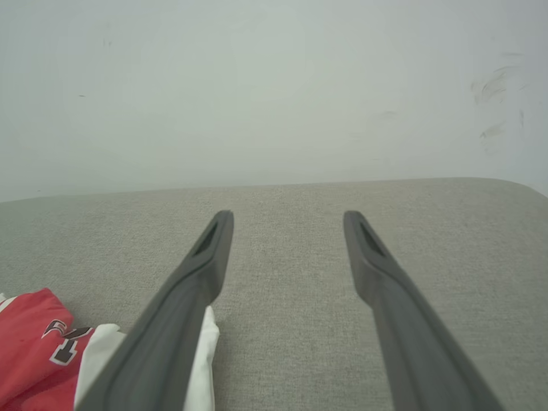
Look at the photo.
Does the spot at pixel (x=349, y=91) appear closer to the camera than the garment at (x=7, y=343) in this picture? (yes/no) no
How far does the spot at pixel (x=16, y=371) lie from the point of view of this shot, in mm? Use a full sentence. The spot at pixel (x=16, y=371) appears at a camera distance of 187 millimeters.
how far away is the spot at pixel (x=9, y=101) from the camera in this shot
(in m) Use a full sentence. From where the picture was taken, the spot at pixel (x=9, y=101) is about 0.632 meters away.
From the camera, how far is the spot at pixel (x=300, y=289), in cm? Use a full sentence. The spot at pixel (x=300, y=289) lies at roughly 27.6 centimeters from the camera.
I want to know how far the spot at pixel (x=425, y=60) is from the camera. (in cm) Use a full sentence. The z-distance from the camera to the spot at pixel (x=425, y=60) is 48.4 centimeters.
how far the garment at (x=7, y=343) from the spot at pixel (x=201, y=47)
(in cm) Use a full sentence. The estimated distance from the spot at pixel (x=201, y=47) to the garment at (x=7, y=343) is 51.5 centimeters.
